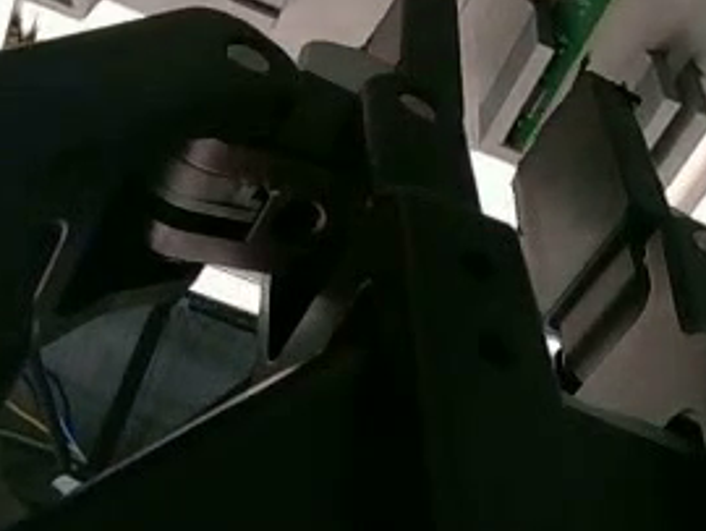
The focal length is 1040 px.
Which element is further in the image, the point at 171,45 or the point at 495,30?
the point at 495,30

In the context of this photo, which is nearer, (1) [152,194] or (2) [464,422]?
(2) [464,422]

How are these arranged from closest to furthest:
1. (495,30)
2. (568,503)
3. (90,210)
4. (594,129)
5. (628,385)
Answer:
(568,503), (90,210), (628,385), (594,129), (495,30)

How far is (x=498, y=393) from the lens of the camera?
0.080 meters

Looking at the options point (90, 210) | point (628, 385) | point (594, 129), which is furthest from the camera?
point (594, 129)

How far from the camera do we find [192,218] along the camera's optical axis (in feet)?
0.361

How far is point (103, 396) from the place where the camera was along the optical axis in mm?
1573

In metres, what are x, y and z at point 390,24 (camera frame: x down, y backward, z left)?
(-0.034, -0.144, -0.005)

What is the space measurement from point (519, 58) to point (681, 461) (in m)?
0.184

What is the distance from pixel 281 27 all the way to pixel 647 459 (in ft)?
0.688

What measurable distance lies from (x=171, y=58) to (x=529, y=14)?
180 mm

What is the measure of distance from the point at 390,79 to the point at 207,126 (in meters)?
0.027

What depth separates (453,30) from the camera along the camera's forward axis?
14.2 cm

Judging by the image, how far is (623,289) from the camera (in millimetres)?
125

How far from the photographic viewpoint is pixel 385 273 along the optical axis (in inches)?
3.63

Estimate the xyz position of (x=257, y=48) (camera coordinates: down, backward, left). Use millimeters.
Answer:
(-24, -115, 11)

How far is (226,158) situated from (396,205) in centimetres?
2.1

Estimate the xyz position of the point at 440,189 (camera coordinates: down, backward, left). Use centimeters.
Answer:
(-0.8, -10.6, -0.9)

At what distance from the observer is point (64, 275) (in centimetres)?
9.8

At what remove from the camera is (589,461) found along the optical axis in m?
0.088

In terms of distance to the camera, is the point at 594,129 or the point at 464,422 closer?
the point at 464,422

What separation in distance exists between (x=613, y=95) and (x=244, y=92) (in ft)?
0.216

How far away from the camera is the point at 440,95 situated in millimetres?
124
